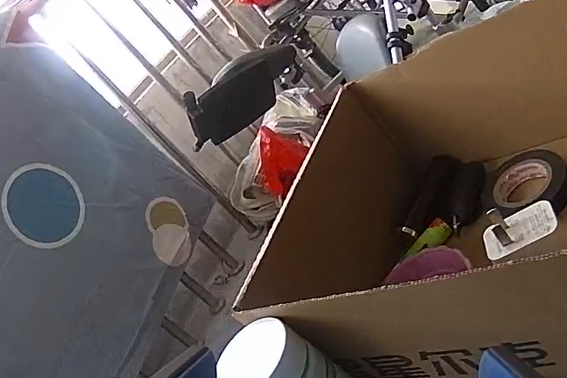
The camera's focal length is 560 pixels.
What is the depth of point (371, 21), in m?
1.19
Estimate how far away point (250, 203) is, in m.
1.76
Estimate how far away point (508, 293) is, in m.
0.22
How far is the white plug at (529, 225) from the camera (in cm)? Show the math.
Actual size ≈ 4.5 cm
Endpoints: (484, 248), (554, 213)
Size in pixels = √((554 − 484)² + (248 − 213)²) = 78 px
Depth = focal length × actual size ÷ size in pixels = 560 × 4.5 ÷ 78 = 32.3 cm
